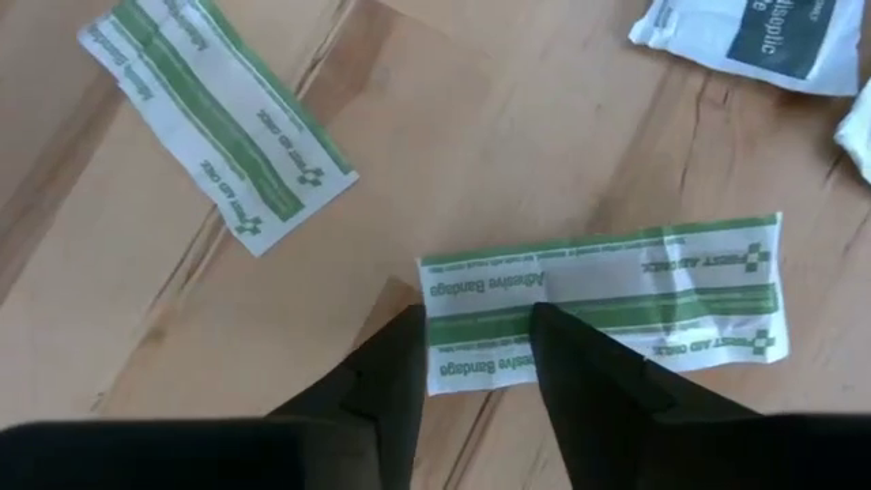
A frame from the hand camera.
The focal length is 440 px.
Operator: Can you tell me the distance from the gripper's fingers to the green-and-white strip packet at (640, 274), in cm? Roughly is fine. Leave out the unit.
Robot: 4
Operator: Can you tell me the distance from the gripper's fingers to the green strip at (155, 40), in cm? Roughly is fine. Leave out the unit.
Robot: 10
